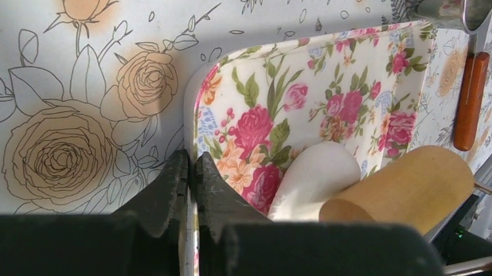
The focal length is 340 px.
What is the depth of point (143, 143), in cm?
13.8
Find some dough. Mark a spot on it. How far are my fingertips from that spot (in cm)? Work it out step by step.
Where the fingertips would meet: at (190, 159), depth ≈ 14.9 cm
Dough: at (314, 174), depth ≈ 19.2 cm
Forward = object depth − fingertip depth = 19.2 − 14.9 = 4.3 cm
Right of the fingertips ≈ 6.9 cm
Down from the fingertips ≈ 1.4 cm
Total distance = √(forward² + right² + down²) = √(4.3² + 6.9² + 1.4²) = 8.2 cm
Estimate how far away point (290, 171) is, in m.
0.194
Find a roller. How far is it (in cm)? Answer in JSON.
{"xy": [410, 188], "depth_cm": 17.6}
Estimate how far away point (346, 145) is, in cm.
23.4
